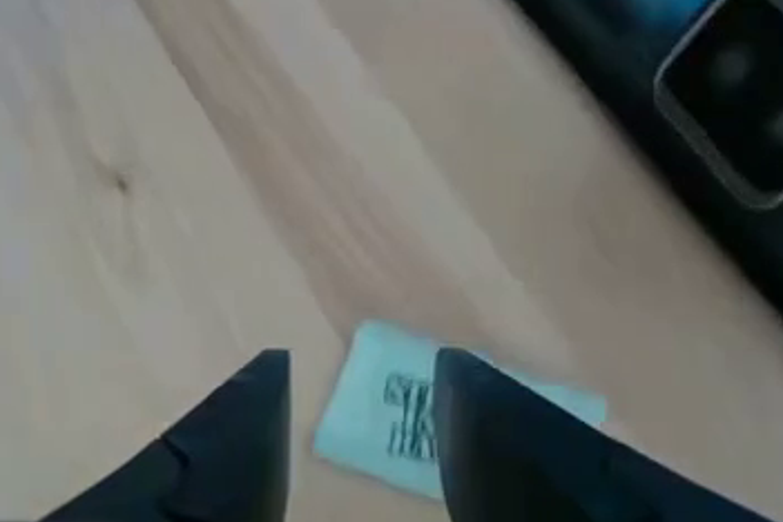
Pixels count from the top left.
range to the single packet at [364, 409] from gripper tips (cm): 7
